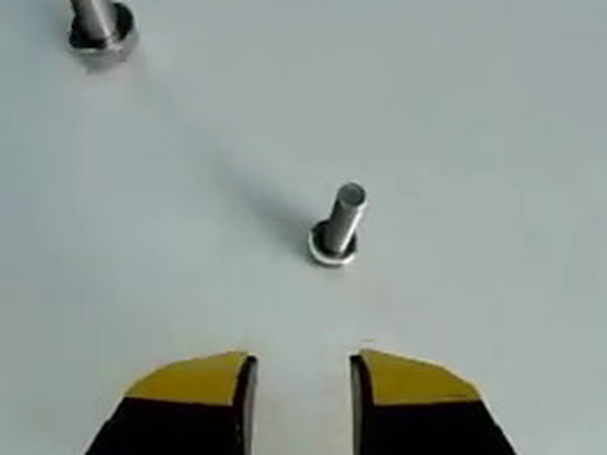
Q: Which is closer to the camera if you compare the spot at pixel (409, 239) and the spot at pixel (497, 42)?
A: spot at pixel (409, 239)
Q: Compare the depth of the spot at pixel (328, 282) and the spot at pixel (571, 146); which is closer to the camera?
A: spot at pixel (328, 282)
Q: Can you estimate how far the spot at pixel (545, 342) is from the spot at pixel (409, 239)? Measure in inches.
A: 3.1
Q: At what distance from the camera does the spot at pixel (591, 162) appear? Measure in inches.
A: 9.0
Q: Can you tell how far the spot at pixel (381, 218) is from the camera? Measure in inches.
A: 8.2
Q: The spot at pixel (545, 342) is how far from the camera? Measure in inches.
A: 7.7
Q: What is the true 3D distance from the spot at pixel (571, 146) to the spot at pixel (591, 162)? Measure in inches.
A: 0.6
